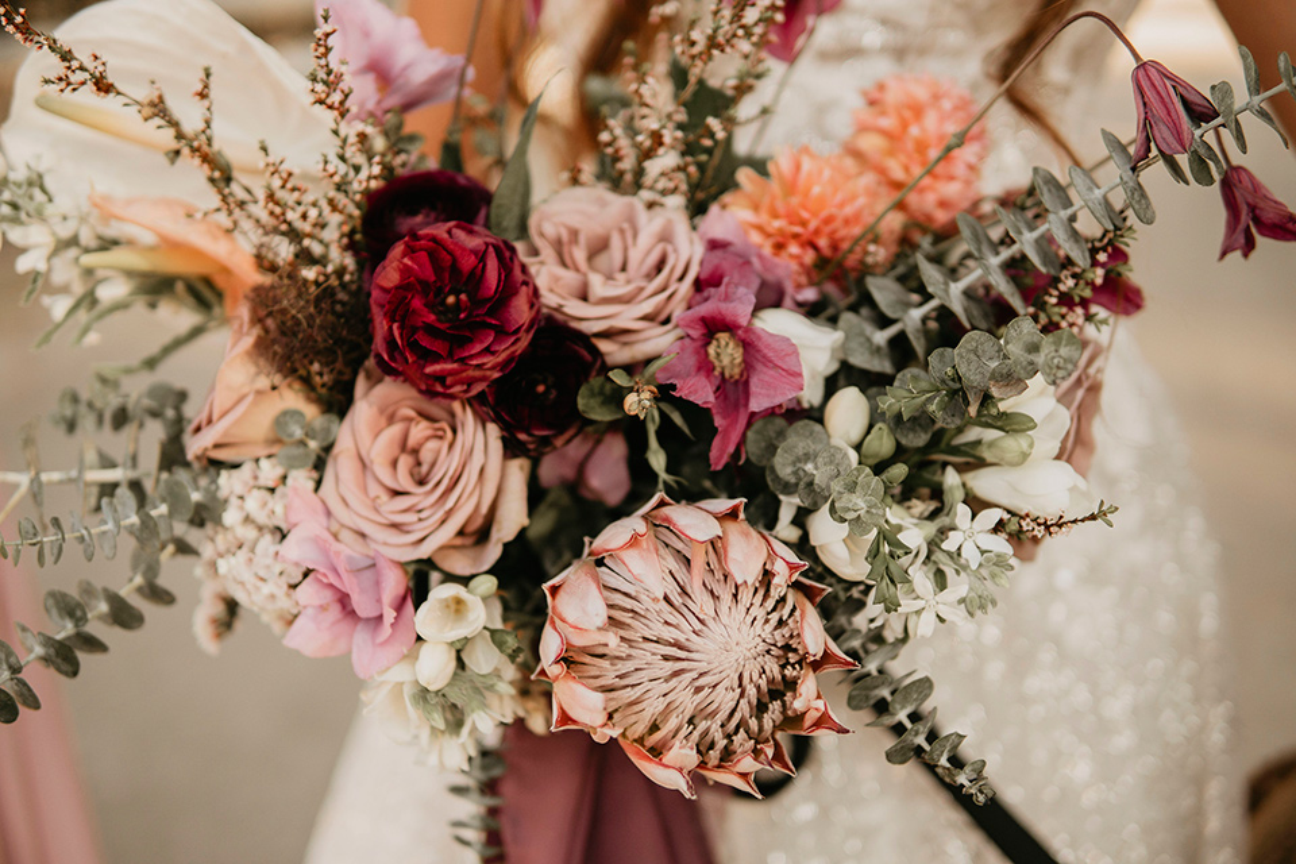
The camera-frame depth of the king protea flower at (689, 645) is 32.3 centimeters.
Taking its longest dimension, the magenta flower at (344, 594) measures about 7.4 centimeters.
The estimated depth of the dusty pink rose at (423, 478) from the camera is 36.4 centimeters.
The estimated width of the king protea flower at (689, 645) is 10.9 centimeters.
